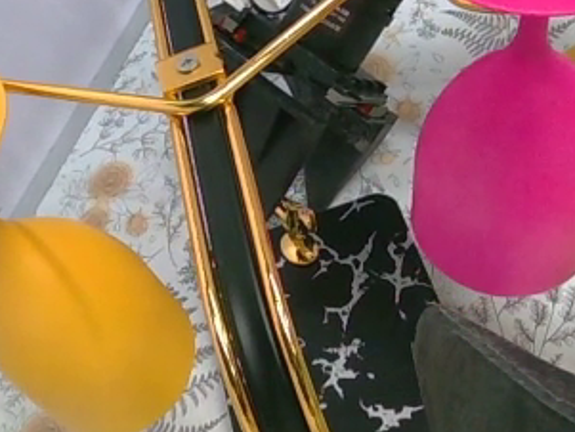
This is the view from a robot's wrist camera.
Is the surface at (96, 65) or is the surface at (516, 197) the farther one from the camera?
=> The surface at (96, 65).
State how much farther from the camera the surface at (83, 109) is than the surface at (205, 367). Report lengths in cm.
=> Approx. 17.2 centimetres.
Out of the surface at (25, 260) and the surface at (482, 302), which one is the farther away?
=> The surface at (482, 302).
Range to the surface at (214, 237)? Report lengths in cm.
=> Approx. 19.8 centimetres.
